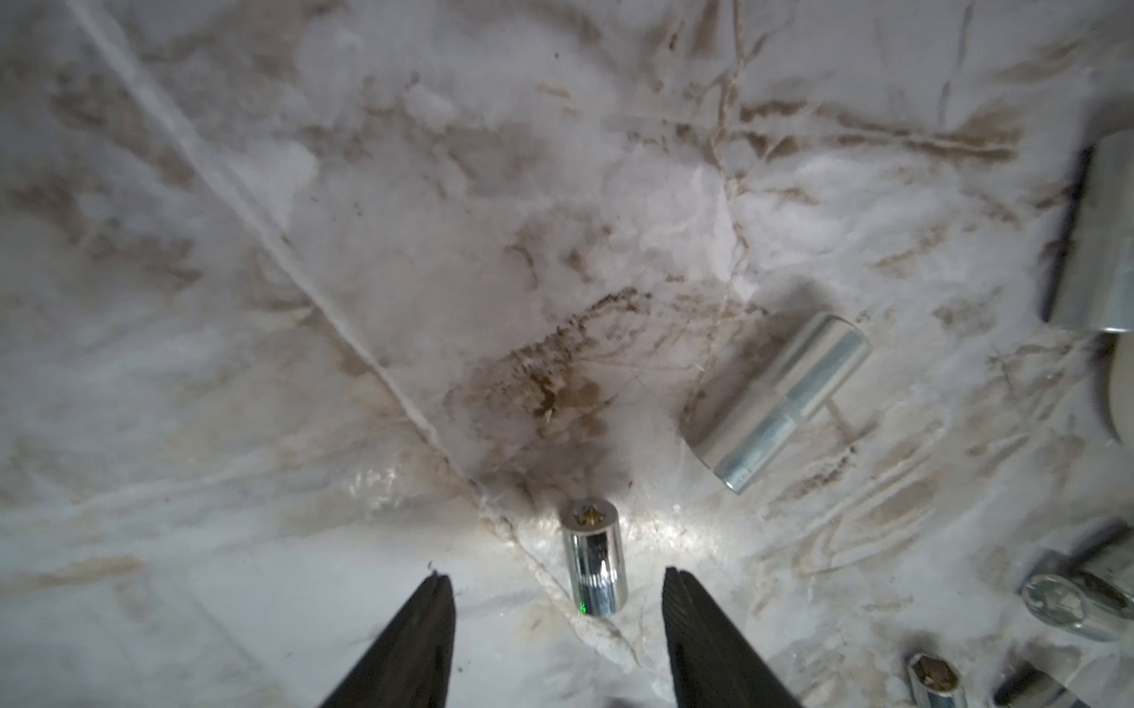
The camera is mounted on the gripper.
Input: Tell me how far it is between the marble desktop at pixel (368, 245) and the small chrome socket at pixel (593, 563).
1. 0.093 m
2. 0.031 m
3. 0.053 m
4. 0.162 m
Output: 1.
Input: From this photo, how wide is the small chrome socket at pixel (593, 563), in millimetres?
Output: 15 mm
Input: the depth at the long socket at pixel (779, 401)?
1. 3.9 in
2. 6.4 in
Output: 1.
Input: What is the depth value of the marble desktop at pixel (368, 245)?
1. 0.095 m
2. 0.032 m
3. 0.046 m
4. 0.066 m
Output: 1.
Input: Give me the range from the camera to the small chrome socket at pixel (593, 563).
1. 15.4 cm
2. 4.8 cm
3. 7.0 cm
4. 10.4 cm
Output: 4.
